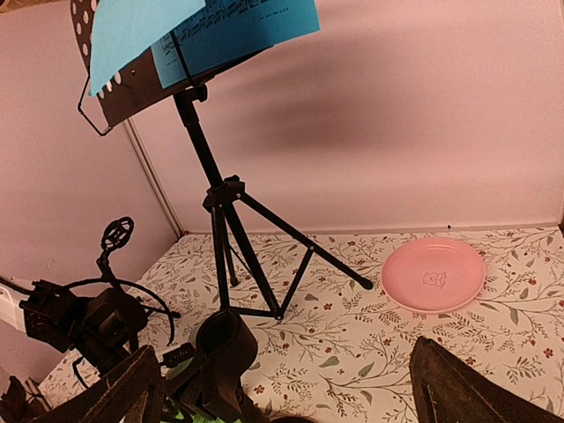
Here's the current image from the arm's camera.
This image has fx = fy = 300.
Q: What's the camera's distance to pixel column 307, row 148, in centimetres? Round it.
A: 69 cm
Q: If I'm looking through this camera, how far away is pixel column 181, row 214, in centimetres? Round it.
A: 102 cm
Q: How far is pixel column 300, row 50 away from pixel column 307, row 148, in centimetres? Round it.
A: 22 cm
